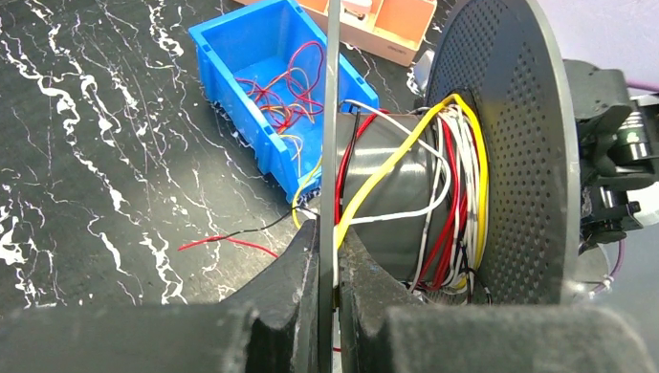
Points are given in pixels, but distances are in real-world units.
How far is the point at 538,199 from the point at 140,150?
536 mm

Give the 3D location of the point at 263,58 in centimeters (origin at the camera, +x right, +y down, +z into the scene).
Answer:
(-10.2, -19.8, 63.8)

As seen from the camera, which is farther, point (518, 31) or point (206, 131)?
point (206, 131)

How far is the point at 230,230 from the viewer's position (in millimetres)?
536

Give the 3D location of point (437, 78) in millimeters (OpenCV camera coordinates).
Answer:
(57, -57, 216)

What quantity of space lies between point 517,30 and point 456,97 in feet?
0.16

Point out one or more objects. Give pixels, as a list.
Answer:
- black wire [238,232]

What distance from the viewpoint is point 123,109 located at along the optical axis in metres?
0.57

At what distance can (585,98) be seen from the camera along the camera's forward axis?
31.2 cm

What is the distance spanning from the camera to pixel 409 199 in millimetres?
163

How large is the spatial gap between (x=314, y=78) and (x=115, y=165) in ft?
0.97

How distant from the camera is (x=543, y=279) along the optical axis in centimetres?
11.6

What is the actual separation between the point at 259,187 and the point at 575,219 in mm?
486

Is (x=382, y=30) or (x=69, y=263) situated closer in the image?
(x=69, y=263)

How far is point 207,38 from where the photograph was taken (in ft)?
1.73

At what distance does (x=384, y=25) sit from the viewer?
71.3 centimetres

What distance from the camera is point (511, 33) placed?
137mm
